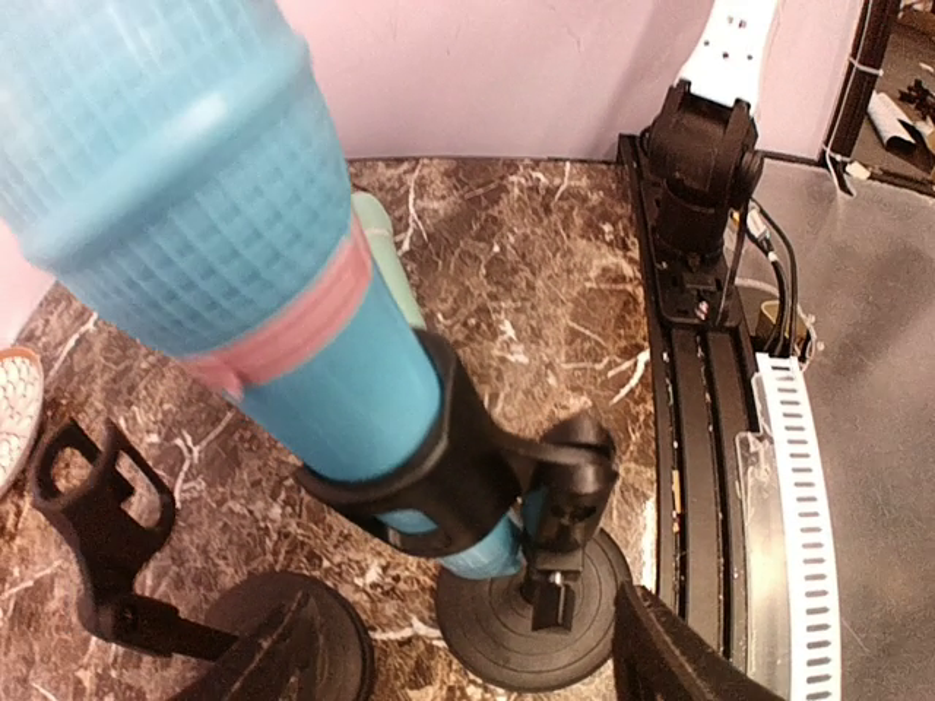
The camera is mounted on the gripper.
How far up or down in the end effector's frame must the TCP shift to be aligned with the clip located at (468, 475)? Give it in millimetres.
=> 21 millimeters up
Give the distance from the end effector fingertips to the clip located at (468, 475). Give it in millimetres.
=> 30 millimeters
